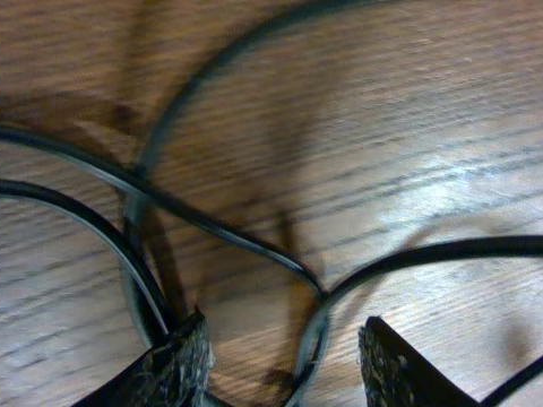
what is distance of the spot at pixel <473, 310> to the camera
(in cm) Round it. The camera is 12 centimeters from the spot at pixel <473, 310>.
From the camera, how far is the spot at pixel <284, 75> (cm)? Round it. Close to 8 centimeters.
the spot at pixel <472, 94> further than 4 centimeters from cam Yes.
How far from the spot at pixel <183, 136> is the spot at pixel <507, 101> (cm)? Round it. About 9 centimeters.
